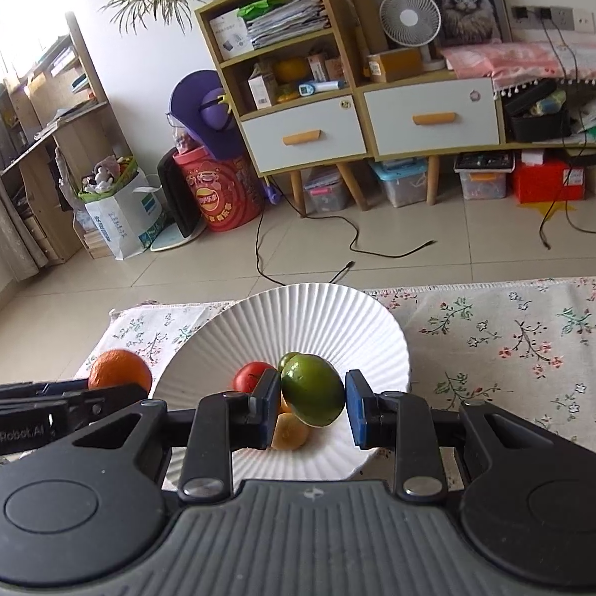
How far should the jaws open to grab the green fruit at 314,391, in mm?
21
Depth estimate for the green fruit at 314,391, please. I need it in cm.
12.8
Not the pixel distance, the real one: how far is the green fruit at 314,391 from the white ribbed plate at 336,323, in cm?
17.5
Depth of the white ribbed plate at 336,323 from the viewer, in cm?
30.2
